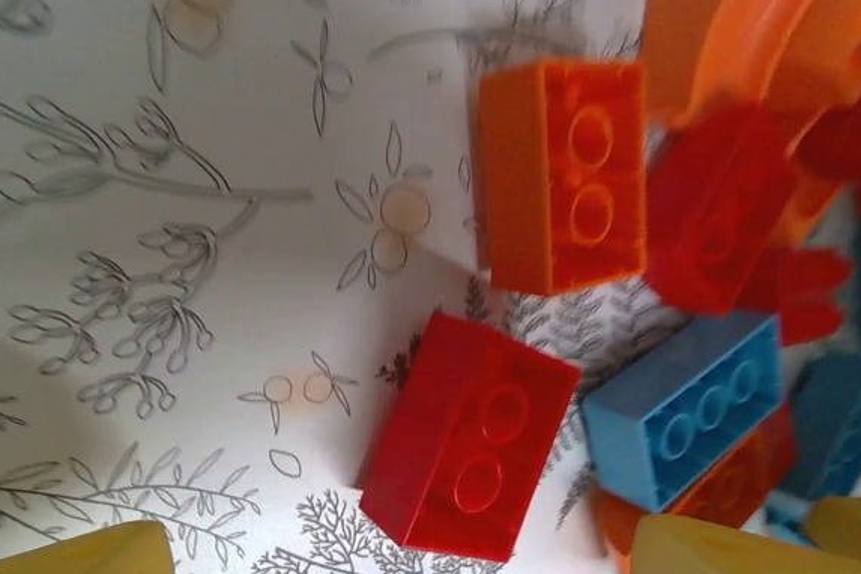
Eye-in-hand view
### To set a sponge in the same half of the image as the orange brick at x=562, y=172, should the robot put it in the right or left half?
right

### If your eyes travel up the frame, which of the orange brick at x=562, y=172 or the blue brick at x=687, y=404 is the final one they meet?
the orange brick

### If this photo were rotated a quarter turn anticlockwise, which part would the blue brick at x=687, y=404 end up in, top or bottom?
top

### In the image, which direction should the blue brick at x=687, y=404 be nudged to increase its distance from the red brick at x=469, y=432, right or left?
right

### Cropping away the lower part of the picture bit by bit, which of the orange brick at x=562, y=172 or the red brick at x=469, y=432 is the last to remain?
the orange brick

